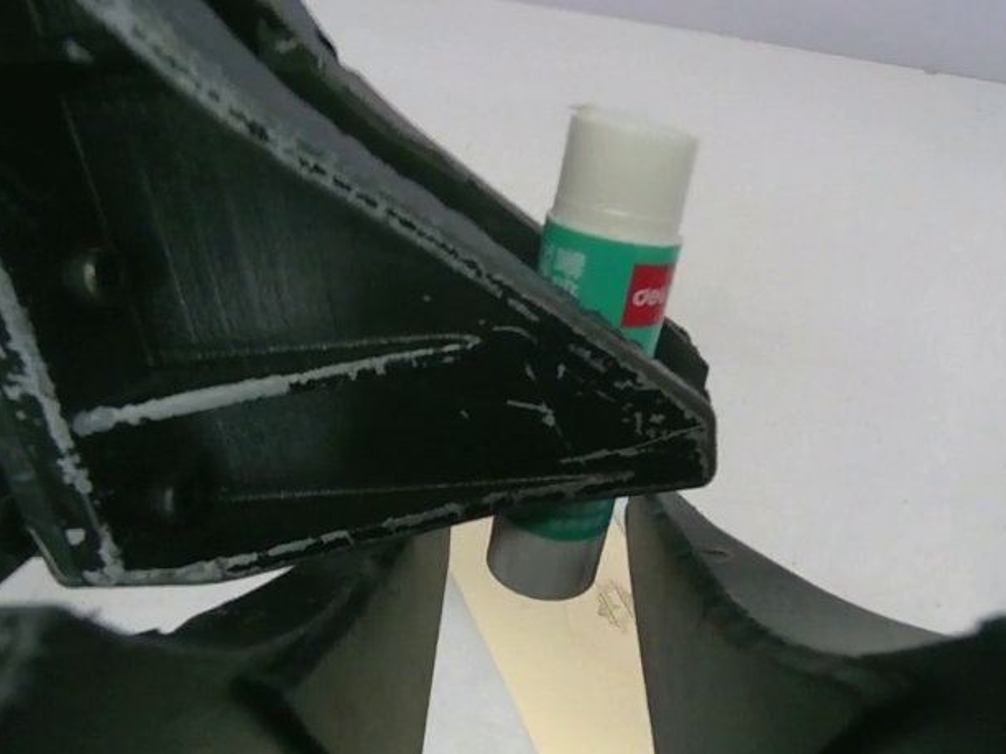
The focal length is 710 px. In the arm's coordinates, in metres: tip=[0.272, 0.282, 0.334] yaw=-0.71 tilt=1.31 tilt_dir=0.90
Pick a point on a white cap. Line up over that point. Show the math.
White cap: pixel (627, 163)
Spot straight below the gripper: (537, 485)
Offset right in the image ≈ 0.022 m
Offset up in the image ≈ 0.017 m
Image right, in the arm's axes = (cos(yaw), sin(yaw)) = (cos(-0.71), sin(-0.71)) = (0.758, -0.652)
Image up, in the arm's axes = (-sin(yaw), cos(yaw)) = (0.652, 0.758)
Move = offset right × image right + offset up × image up = 0.022 × (0.758, -0.652) + 0.017 × (0.652, 0.758) = (0.028, -0.001) m
Goal = tip + move = (0.272, 0.282) + (0.028, -0.001) = (0.300, 0.281) m
Length of the move = √(0.028² + (-0.001)²) = 0.028 m
Lined up before moving (within 0.02 m)? 0.028 ≥ 0.02, so no
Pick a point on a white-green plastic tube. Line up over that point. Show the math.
White-green plastic tube: pixel (612, 239)
Spot straight below the gripper: (537, 485)
Offset right in the image ≈ 0.020 m
Offset up in the image ≈ 0.011 m
Image right, in the arm's axes = (cos(yaw), sin(yaw)) = (cos(-0.71), sin(-0.71)) = (0.758, -0.652)
Image up, in the arm's axes = (-sin(yaw), cos(yaw)) = (0.652, 0.758)
Move = offset right × image right + offset up × image up = 0.020 × (0.758, -0.652) + 0.011 × (0.652, 0.758) = (0.022, -0.005) m
Goal = tip + move = (0.272, 0.282) + (0.022, -0.005) = (0.294, 0.277) m
Length of the move = √(0.022² + (-0.005)²) = 0.023 m
Lined up before moving (within 0.02 m)? 0.023 ≥ 0.02, so no
